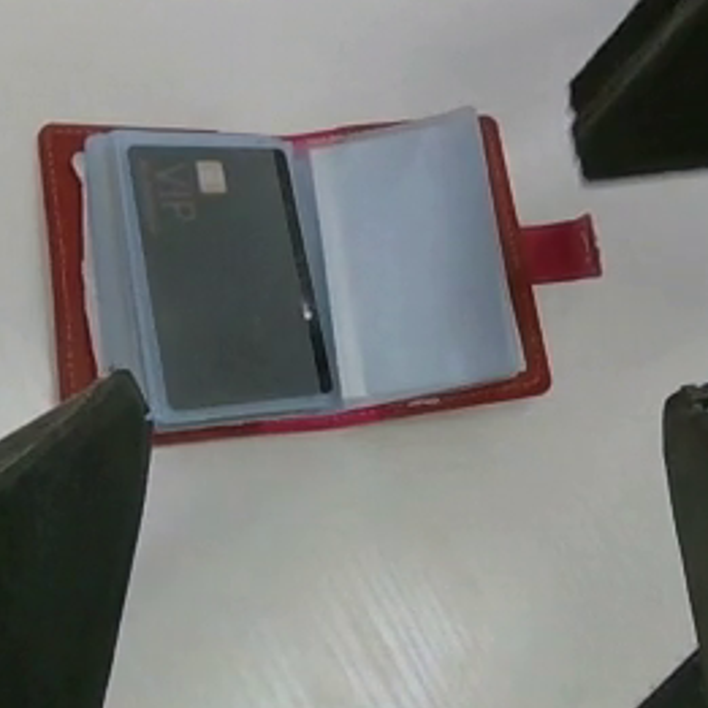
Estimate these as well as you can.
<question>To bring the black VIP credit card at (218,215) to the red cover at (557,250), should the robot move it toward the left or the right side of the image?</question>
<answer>Right</answer>
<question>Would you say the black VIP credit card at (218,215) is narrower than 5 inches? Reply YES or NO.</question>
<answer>YES</answer>
